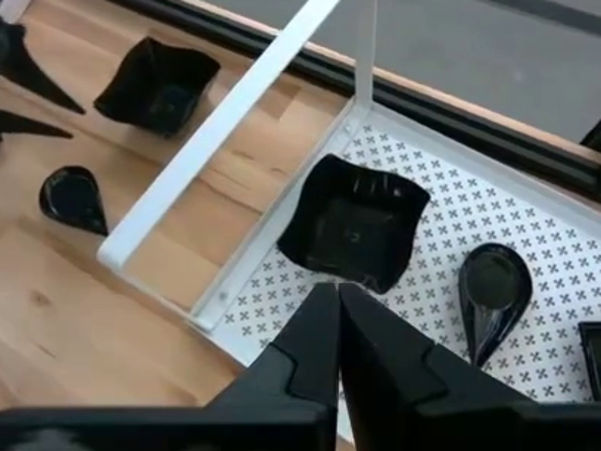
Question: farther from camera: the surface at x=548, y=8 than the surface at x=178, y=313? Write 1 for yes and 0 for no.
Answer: 1

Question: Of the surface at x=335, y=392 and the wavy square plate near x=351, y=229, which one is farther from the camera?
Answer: The wavy square plate near x=351, y=229

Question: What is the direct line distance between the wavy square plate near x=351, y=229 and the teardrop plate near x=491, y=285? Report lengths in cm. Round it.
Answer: 11 centimeters

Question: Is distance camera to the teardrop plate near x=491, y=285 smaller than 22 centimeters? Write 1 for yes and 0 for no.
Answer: 0

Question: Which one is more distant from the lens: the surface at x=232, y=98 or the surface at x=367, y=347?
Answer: The surface at x=232, y=98

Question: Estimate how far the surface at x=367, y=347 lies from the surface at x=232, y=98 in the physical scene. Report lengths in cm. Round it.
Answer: 19 centimeters

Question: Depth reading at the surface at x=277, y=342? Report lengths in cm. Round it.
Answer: 8 centimeters

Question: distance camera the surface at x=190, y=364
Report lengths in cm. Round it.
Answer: 35 centimeters

